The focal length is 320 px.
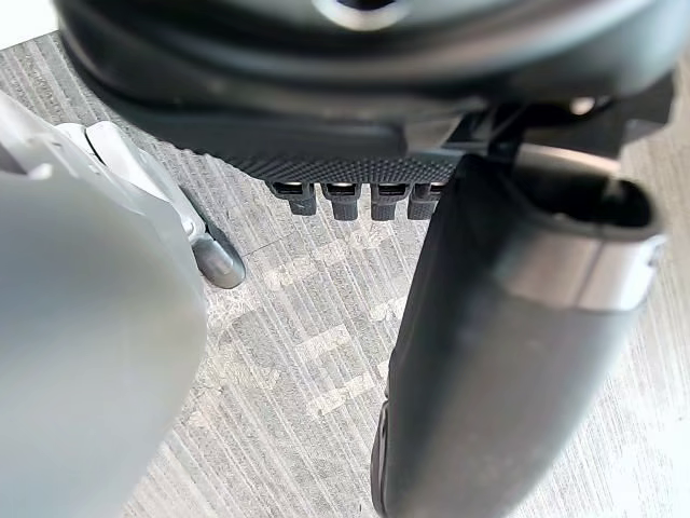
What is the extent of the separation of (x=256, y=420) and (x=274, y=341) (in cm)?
16.6

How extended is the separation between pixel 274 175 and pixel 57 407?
0.140m

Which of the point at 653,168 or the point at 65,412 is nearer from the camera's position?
the point at 65,412

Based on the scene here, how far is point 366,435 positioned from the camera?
724mm

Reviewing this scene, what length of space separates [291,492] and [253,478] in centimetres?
9.0

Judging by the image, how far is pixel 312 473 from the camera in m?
0.701

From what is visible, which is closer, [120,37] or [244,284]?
[120,37]

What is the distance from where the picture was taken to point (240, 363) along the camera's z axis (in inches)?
24.64

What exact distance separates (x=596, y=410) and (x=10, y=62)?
1461mm

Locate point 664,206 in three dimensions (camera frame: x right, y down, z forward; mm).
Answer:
(835, -187, 886)

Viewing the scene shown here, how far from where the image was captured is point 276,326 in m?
0.634

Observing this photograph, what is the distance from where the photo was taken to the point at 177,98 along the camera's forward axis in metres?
0.046

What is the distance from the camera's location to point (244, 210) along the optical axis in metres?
0.590

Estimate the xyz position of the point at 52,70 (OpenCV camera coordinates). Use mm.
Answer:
(-467, -309, 479)

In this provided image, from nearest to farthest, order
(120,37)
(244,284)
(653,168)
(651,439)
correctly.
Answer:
(120,37), (244,284), (653,168), (651,439)

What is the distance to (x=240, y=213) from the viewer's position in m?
0.589

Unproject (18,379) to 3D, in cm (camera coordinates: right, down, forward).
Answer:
(-12.5, 3.8, 11.6)

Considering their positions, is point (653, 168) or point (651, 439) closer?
point (653, 168)

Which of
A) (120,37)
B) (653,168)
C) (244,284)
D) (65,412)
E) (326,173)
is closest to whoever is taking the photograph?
(120,37)

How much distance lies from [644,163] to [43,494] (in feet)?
3.902

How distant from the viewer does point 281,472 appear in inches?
26.83

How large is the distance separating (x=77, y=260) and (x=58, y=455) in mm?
88

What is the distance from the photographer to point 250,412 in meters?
0.646
